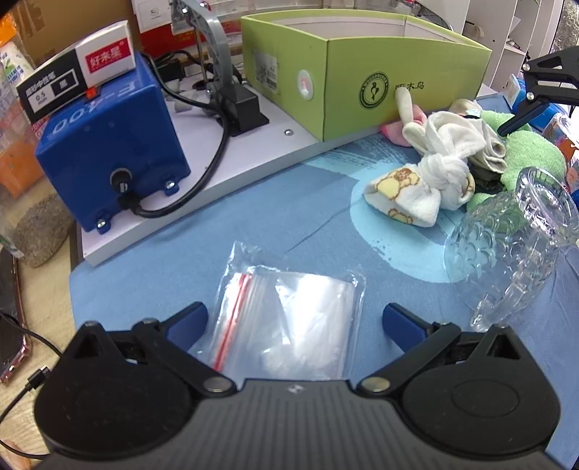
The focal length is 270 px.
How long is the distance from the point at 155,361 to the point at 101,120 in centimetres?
14.4

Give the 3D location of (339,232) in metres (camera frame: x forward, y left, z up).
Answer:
(0.185, -0.029, 0.006)

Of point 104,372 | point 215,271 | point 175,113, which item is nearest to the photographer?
point 104,372

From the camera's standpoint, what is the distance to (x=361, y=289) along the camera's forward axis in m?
0.163

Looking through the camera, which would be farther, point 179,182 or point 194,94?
point 194,94

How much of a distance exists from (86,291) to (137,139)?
0.118 m

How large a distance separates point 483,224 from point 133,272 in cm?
23.1

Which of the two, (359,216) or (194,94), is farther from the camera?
(194,94)

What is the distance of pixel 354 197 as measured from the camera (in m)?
0.202

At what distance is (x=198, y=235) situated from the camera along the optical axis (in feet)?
0.596

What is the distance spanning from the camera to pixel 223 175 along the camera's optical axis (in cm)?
19.4

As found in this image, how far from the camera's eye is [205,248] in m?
0.176

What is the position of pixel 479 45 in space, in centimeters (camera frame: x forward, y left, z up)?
(22.7, -24.5, 26.4)

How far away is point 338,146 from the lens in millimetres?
236

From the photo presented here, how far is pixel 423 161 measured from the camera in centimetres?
17.1

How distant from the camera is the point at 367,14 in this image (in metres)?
0.274

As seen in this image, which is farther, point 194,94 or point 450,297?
point 194,94

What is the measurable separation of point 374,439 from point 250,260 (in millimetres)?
141

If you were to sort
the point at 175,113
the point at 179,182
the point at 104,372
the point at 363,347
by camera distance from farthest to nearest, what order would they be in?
the point at 175,113 → the point at 179,182 → the point at 363,347 → the point at 104,372

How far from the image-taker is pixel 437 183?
0.167 m

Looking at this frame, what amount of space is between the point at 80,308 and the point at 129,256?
0.059 metres

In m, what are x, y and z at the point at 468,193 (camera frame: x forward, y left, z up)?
(0.172, -0.129, 0.035)

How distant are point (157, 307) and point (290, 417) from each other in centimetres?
13.5
